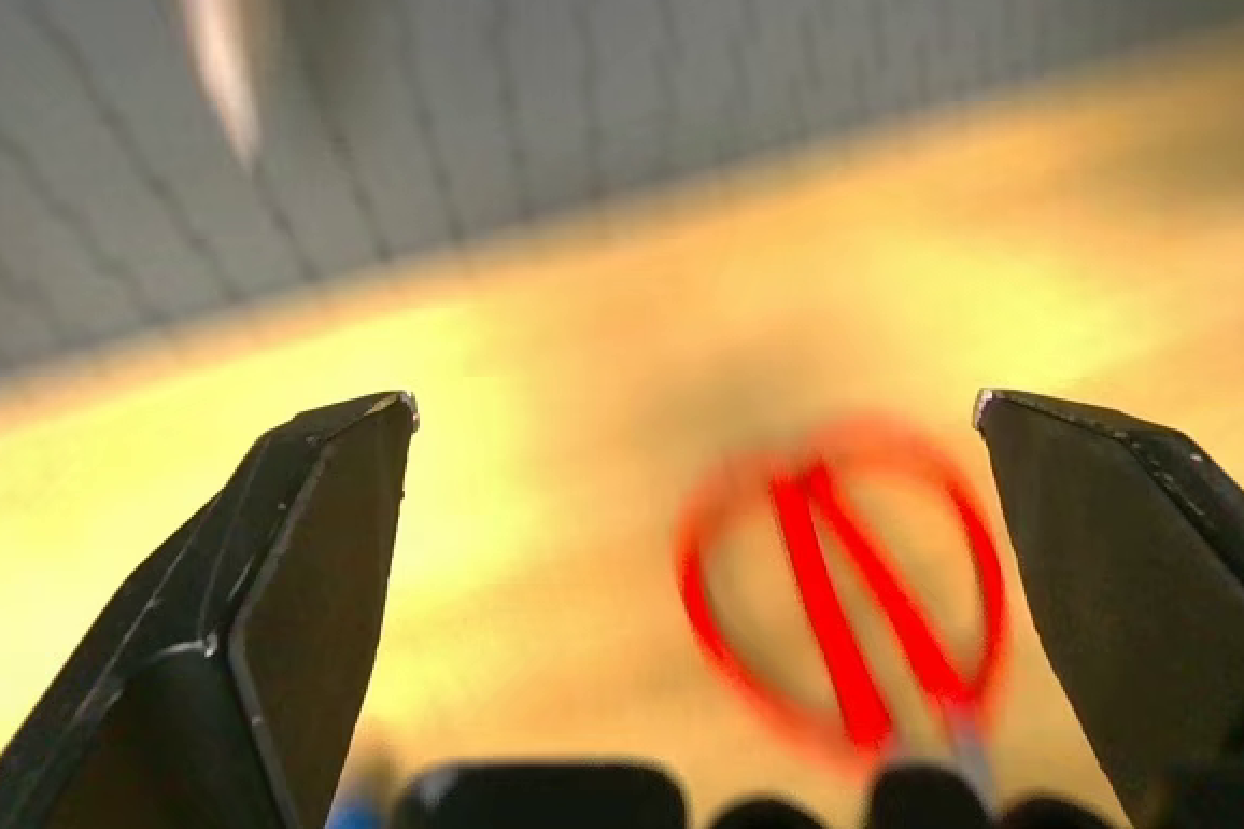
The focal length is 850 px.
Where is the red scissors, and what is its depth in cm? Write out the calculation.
Position in the image: (861, 448)
Edges: (710, 660), (998, 558)
Apparent span = √((998 - 710)² + (660 - 558)²) = 306 px
Actual span ≈ 8.9 cm
Distance = focal length × actual span / apparent span = 850 × 8.9 / 306 = 24.7 cm
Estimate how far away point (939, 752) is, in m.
0.221
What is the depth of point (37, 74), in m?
0.204
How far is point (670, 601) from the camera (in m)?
0.246
